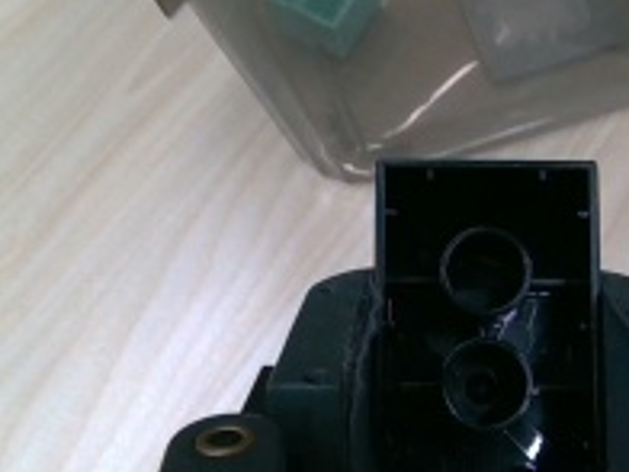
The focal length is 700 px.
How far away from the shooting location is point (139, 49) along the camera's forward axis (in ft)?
0.967

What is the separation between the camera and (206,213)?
0.843 feet

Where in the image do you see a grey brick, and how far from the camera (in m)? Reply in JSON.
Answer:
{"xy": [531, 11], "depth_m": 0.173}

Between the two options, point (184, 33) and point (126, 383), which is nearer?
point (126, 383)

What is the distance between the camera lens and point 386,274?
10.0cm

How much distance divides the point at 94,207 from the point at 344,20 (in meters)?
0.143

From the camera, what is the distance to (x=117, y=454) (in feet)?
0.752

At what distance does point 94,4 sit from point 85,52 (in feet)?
0.078

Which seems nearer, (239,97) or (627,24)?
(627,24)

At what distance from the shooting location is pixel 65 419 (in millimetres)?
238

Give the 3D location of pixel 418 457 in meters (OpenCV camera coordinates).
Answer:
(0.015, 0.031, 0.094)

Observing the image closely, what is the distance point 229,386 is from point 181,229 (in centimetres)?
6.1

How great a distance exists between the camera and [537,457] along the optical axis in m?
0.091

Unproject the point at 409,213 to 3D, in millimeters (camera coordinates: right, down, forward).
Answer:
(14, -3, 104)

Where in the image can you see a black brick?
(482, 332)

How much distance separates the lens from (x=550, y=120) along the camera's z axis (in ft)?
0.769

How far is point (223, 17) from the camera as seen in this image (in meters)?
0.156

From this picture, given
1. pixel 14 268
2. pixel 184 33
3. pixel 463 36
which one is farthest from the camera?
pixel 184 33

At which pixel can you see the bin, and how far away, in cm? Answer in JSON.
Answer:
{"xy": [515, 56], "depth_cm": 19.1}

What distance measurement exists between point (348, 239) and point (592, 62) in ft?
0.316
